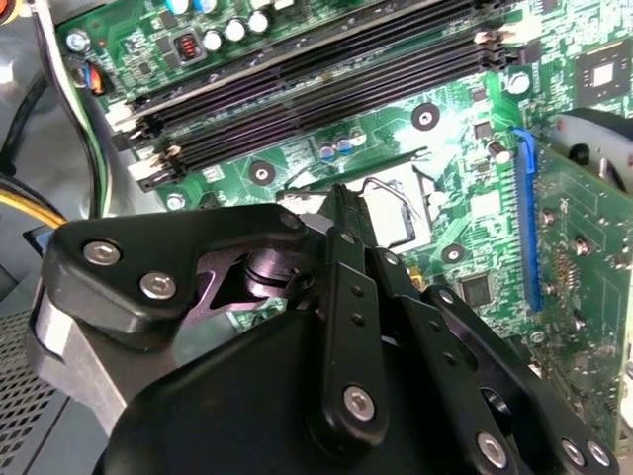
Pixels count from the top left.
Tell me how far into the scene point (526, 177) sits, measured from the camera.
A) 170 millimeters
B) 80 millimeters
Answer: A)
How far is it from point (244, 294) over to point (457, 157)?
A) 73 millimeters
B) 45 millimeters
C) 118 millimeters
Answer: C)
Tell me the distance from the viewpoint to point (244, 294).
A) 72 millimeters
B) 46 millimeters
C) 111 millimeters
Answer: C)
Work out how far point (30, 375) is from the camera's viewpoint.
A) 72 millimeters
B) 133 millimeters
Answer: B)
